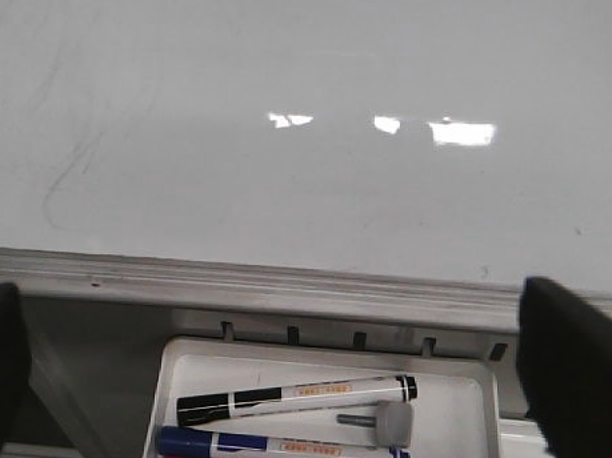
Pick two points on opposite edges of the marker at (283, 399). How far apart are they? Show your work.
True size ≈ 14.3 cm
Endpoints: (178, 412), (415, 385)
Size in the image = √((415 − 178)² + (412 − 385)²) = 239 px
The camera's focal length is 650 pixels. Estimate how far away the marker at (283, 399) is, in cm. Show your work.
Depth = focal length × true size / size in the image = 650 × 14.3 / 239 = 38.9 cm
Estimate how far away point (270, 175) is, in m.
0.266
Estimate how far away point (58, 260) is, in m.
0.282
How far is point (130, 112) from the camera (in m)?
0.270
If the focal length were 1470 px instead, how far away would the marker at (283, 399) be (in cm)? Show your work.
Depth = focal length × true size / size in the image = 1470 × 14.3 / 239 = 88.0 cm
